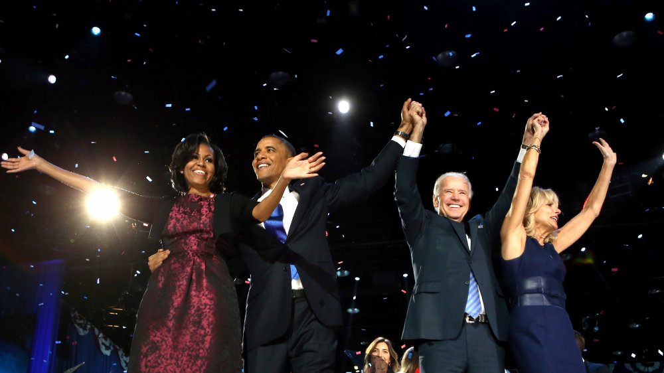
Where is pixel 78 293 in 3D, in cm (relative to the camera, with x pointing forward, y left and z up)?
(1071, 457, -193)

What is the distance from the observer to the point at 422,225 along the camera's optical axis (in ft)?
8.98

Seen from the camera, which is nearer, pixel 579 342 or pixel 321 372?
pixel 321 372

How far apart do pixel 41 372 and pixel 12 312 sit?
1086mm

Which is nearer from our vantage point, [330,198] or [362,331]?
[330,198]

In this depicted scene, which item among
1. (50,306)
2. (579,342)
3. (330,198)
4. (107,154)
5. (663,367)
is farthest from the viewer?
(663,367)

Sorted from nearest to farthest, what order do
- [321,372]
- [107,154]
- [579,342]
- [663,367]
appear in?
[321,372]
[579,342]
[107,154]
[663,367]

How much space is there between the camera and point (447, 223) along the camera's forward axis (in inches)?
107

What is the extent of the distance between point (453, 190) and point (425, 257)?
39 cm

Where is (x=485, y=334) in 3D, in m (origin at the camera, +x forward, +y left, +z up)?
(2.39, -0.62, -0.60)

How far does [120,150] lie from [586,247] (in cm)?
706

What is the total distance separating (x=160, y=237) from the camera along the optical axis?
92.8 inches

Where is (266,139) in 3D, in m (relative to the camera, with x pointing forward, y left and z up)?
(2.83, 0.31, 0.22)

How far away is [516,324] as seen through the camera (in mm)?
2453

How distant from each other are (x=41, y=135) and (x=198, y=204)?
488 cm

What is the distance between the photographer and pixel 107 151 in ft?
22.5

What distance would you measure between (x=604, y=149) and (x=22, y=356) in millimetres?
9132

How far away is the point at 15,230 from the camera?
8523 mm

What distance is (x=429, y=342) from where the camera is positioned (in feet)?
7.94

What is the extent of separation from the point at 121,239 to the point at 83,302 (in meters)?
2.68

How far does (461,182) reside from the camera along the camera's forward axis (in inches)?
112

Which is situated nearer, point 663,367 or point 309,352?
point 309,352

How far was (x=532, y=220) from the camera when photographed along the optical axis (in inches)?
110
